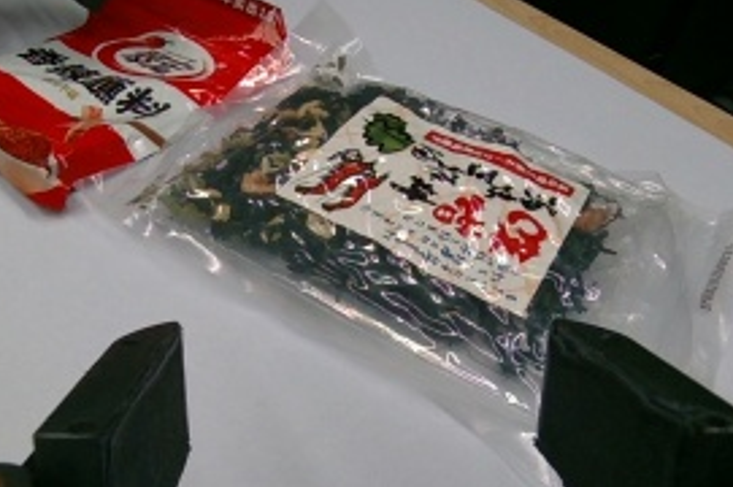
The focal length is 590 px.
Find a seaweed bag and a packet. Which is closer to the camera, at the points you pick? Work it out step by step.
Seaweed bag: at (450, 231), depth ≈ 25.7 cm
Packet: at (58, 109), depth ≈ 32.1 cm
Compare the depths: 25.7 < 32.1
Closer to the camera: seaweed bag
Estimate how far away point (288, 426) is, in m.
0.22
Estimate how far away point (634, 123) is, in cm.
36.4
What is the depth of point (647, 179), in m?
0.30
